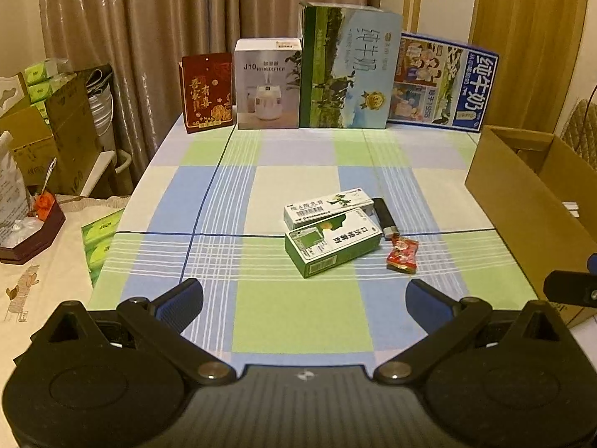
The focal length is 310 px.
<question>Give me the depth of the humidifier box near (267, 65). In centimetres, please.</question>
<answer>56.8 cm.</answer>
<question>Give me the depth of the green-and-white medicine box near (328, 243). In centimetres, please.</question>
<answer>37.9 cm.</answer>
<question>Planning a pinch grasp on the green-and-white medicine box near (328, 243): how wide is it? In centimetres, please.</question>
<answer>6.2 cm.</answer>
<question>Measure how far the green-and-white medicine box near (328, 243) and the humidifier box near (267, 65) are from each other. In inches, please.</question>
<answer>15.3 in.</answer>
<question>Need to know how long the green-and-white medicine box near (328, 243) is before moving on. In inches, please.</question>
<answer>4.7 in.</answer>
